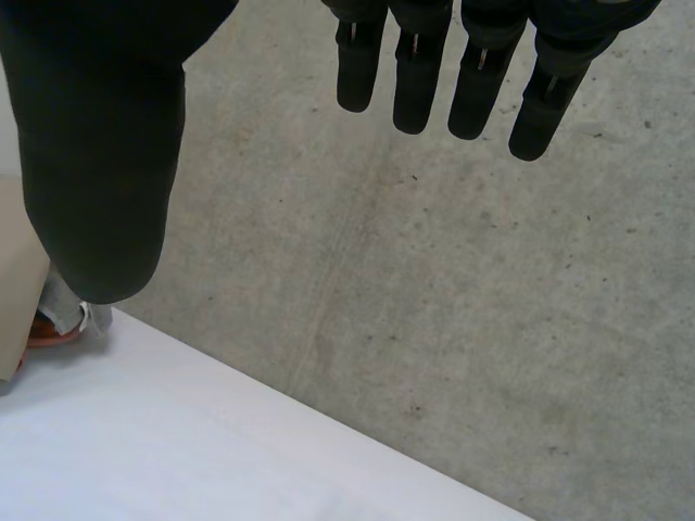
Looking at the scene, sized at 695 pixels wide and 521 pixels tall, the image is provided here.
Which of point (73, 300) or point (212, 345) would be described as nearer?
point (73, 300)

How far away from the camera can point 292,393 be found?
0.75 m

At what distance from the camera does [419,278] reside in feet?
2.27

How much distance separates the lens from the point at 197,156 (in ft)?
2.71

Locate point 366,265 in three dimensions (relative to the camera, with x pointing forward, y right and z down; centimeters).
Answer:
(72.0, 3.8, 1.4)

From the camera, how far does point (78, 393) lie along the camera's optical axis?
0.53 m

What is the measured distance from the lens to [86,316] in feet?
1.96

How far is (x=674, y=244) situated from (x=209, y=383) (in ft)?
2.35

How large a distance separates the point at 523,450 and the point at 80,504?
22.51 inches

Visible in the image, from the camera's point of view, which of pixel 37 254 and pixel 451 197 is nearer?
pixel 37 254

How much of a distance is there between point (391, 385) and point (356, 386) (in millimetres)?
59

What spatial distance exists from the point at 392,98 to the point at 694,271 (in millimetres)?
510

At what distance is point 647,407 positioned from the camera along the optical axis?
23.32 inches

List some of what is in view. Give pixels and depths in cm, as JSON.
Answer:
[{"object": "laundry", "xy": [63, 308], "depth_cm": 55.2}]

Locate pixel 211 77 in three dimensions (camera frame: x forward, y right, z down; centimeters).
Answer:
(82.4, -25.6, -34.8)

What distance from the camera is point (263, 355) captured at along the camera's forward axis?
770mm

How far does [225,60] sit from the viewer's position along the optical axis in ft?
2.68
